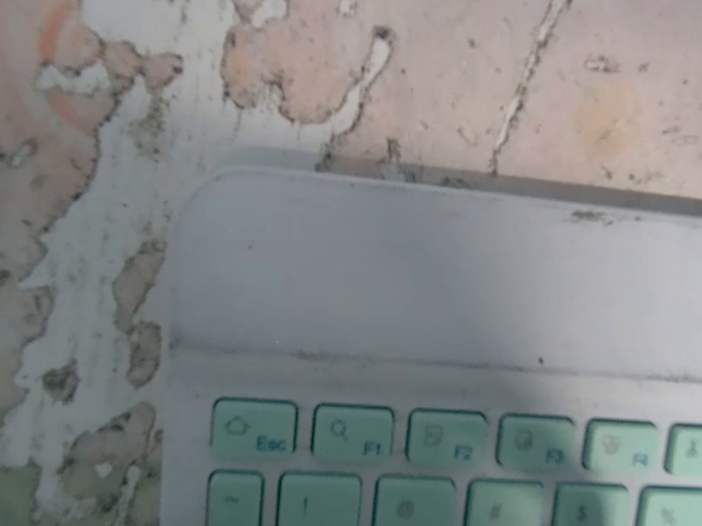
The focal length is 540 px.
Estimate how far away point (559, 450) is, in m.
0.095
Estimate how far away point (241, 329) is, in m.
0.089
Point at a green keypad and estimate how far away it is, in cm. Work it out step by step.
Pixel: (533, 449)
Edge pixels: (498, 440), (574, 447)
Span in pixels = √((574 − 498)² + (447 − 440)²) = 76 px
Actual span ≈ 1.4 cm
Depth = focal length × actual span / span in pixels = 540 × 1.4 / 76 = 9.9 cm
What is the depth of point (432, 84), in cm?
9.0
